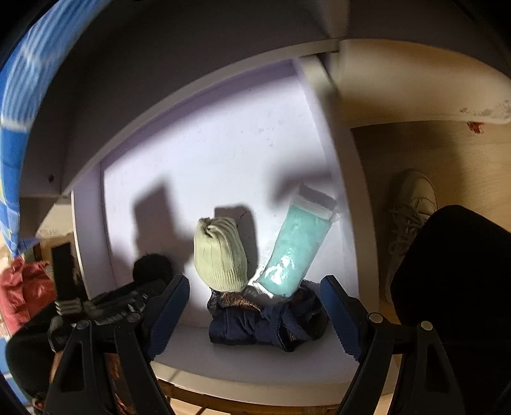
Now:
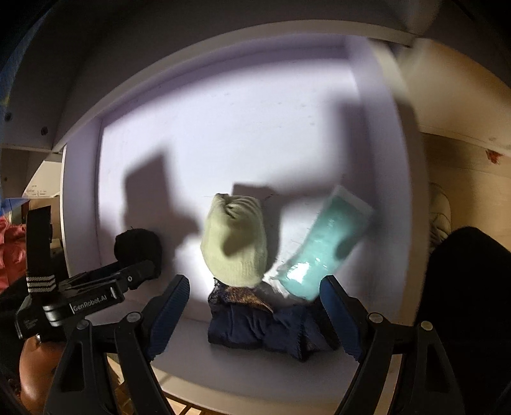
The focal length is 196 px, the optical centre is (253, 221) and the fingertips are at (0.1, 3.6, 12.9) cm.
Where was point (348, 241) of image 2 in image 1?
[310, 242]
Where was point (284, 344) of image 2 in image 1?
[269, 337]
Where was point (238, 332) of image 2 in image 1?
[232, 330]
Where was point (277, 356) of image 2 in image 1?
[268, 348]
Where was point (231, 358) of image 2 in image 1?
[231, 353]
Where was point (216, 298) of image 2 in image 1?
[215, 305]
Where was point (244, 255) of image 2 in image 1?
[225, 265]
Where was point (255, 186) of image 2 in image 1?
[231, 207]
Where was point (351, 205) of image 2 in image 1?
[307, 211]
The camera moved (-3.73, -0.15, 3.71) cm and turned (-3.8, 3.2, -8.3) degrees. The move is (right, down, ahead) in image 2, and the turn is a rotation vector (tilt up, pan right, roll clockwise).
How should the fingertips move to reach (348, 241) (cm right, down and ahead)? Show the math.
Same point in image 1: (310, 242)
Lens distortion: too large to triangulate
Depth by eye: about 14.8 cm
Right of the camera: about 7.8 cm
Down from the camera: about 1.7 cm
Offset = (right, down, depth) - fingertips = (7.8, 1.7, 14.8) - (0.1, 3.6, 12.9) = (7.7, -1.9, 1.9) cm
Between the fingers? no
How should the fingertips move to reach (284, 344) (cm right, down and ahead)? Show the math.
Same point in image 1: (269, 337)
Lens distortion: too large to triangulate
Depth by eye: about 14.8 cm
Right of the camera: about 2.7 cm
Down from the camera: about 11.0 cm
Offset = (right, down, depth) - fingertips = (2.7, 11.0, 14.8) - (0.1, 3.6, 12.9) = (2.6, 7.4, 1.9) cm
Between the fingers? no
